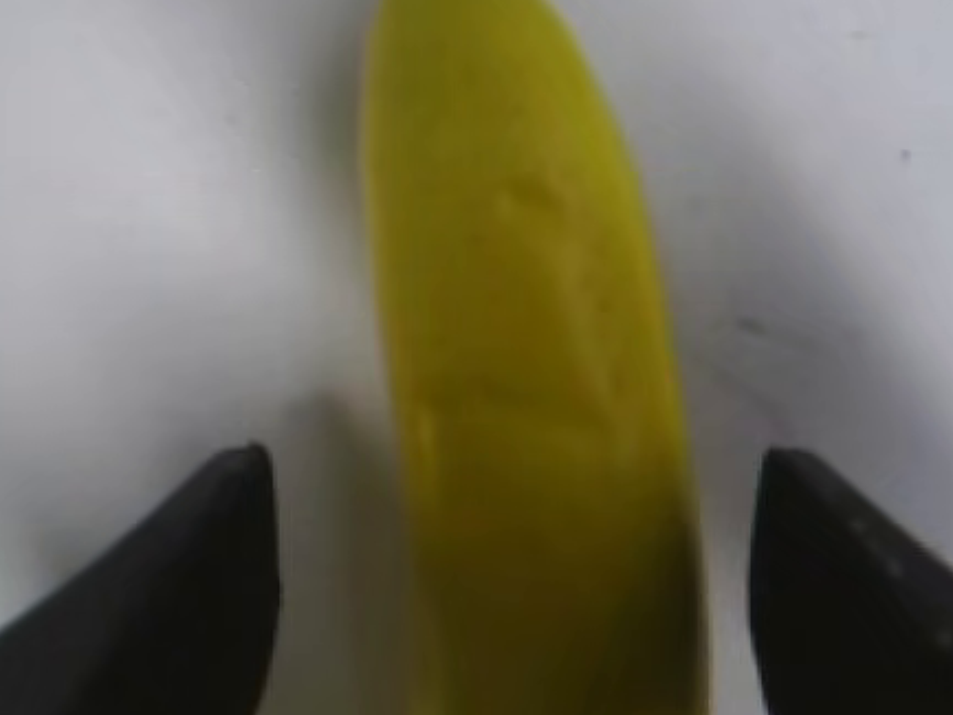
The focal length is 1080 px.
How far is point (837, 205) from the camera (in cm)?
14.9
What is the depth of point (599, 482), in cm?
10.8
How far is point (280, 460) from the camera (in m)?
0.142
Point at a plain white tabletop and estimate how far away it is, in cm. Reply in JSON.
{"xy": [51, 146], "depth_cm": 13.4}
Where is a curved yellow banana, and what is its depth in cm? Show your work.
Pixel: (533, 388)
Edge pixels: (388, 361), (671, 339)
Size in the image = √((671 - 388)² + (361 - 339)²) = 284 px
Physical size ≈ 3.1 cm
Depth = focal length · physical size / size in the image = 1080 · 3.1 / 284 = 11.8 cm
